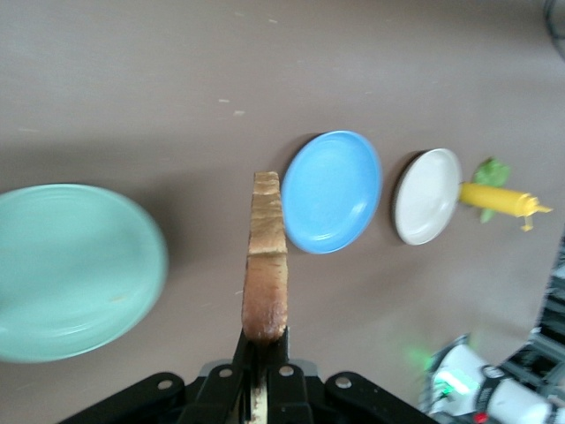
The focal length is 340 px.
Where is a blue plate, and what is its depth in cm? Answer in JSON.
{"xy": [330, 193], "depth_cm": 55.7}
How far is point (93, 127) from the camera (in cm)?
36.2
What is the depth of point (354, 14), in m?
0.50
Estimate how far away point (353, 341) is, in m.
0.72
